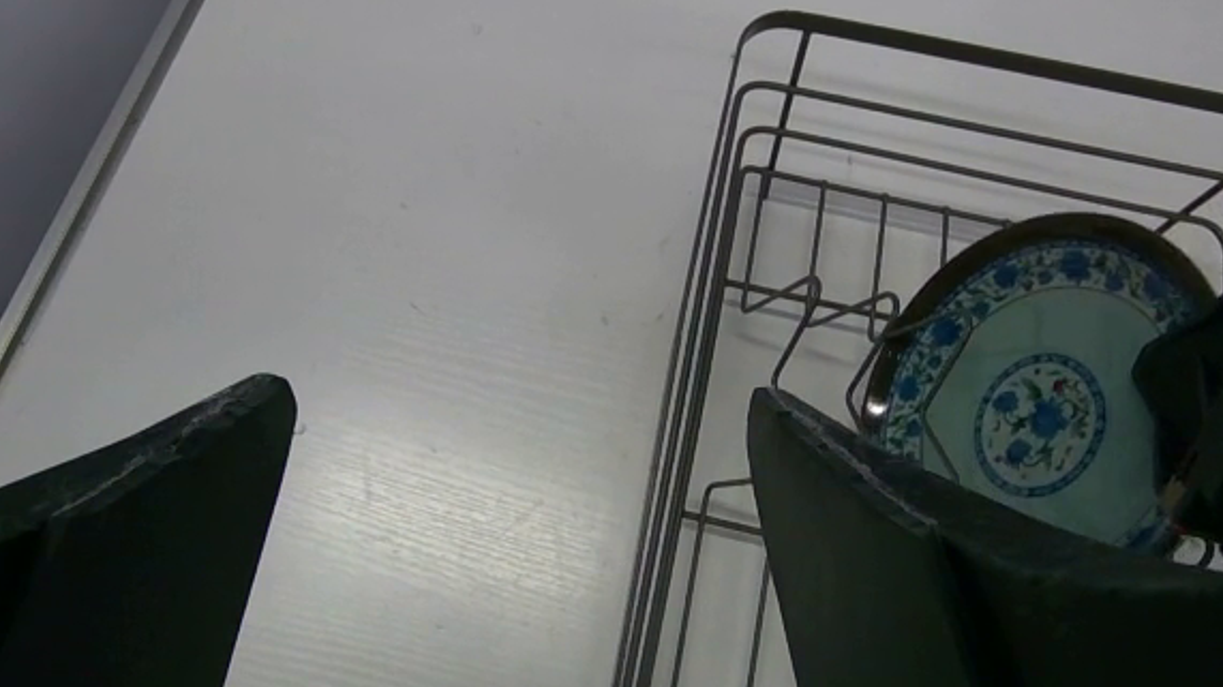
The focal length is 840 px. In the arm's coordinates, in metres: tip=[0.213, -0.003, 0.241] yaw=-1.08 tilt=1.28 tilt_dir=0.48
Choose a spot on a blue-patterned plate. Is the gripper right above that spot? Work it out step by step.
Blue-patterned plate: at (1007, 394)
Spot straight below the gripper: (517, 553)
Error right in the image ≈ 0.171 m
Error up in the image ≈ 0.044 m
Image right, in the arm's axes = (cos(yaw), sin(yaw)) = (cos(-1.08), sin(-1.08)) = (0.471, -0.882)
Image up, in the arm's axes = (-sin(yaw), cos(yaw)) = (0.882, 0.471)
Move = error right × image right + error up × image up = 0.171 × (0.471, -0.882) + 0.044 × (0.882, 0.471) = (0.119, -0.130) m
Goal = tip + move = (0.213, -0.003) + (0.119, -0.130) = (0.332, -0.133) m
Distance to move = √(0.119² + (-0.130)²) = 0.176 m
Lined up (within 0.02 m)? 0.176 ≥ 0.02, so no
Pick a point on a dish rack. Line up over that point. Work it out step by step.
Dish rack: at (874, 148)
Spot straight below the gripper: (517, 553)
Error right in the image ≈ 0.180 m
Error up in the image ≈ 0.202 m
Image right, in the arm's axes = (cos(yaw), sin(yaw)) = (cos(-1.08), sin(-1.08)) = (0.471, -0.882)
Image up, in the arm's axes = (-sin(yaw), cos(yaw)) = (0.882, 0.471)
Move = error right × image right + error up × image up = 0.180 × (0.471, -0.882) + 0.202 × (0.882, 0.471) = (0.263, -0.064) m
Goal = tip + move = (0.213, -0.003) + (0.263, -0.064) = (0.476, -0.067) m
Distance to move = √(0.263² + (-0.064)²) = 0.271 m
Lined up already (within 0.02 m)? 0.271 ≥ 0.02, so no
